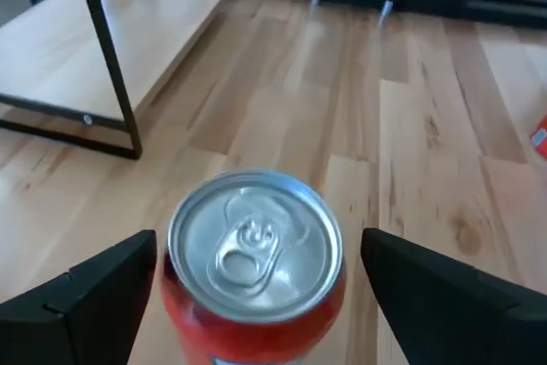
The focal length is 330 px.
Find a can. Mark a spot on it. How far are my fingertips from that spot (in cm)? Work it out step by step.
Where the fingertips would meet: pixel (262, 245), depth ≈ 11.0 cm
Can: pixel (253, 275), depth ≈ 9.5 cm
Forward = object depth − fingertip depth = 9.5 − 11.0 = -1.5 cm
Right of the fingertips ≈ -0.4 cm
Down from the fingertips ≈ 0.6 cm
Distance = √(forward² + right² + down²) = √((-1.5)² + (-0.4)² + 0.6²) = 1.7 cm
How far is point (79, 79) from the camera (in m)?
0.290
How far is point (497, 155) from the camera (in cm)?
30.9
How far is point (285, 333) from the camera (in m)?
0.093
